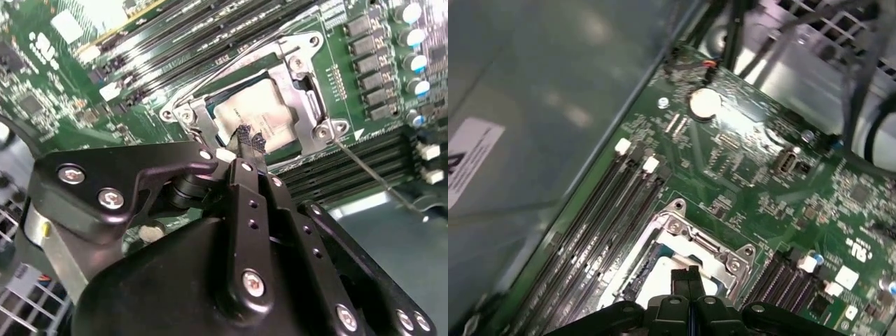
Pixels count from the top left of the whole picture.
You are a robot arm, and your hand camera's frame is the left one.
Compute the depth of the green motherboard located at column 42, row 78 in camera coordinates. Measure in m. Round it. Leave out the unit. 0.16
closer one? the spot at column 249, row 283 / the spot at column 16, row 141 spot at column 249, row 283
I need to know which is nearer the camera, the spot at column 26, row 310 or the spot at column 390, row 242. spot at column 390, row 242
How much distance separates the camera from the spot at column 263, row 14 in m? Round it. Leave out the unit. 0.14
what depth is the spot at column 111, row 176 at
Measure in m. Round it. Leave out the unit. 0.08
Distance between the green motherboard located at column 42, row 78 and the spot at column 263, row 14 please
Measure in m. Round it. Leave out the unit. 0.13
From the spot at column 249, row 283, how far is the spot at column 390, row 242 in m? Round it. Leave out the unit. 0.15
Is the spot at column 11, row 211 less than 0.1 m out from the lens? no
